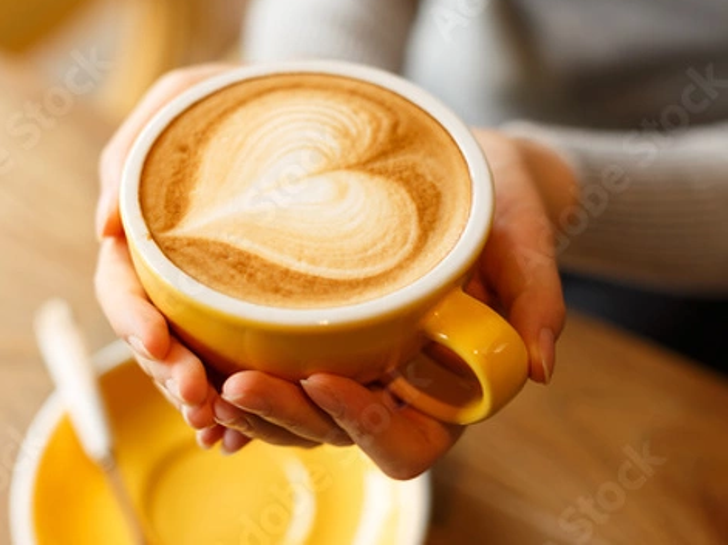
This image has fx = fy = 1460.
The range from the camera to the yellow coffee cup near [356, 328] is four hundred one millimetres.
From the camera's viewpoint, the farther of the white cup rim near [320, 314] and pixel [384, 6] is pixel [384, 6].
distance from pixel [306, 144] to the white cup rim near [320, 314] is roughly seventy-three millimetres
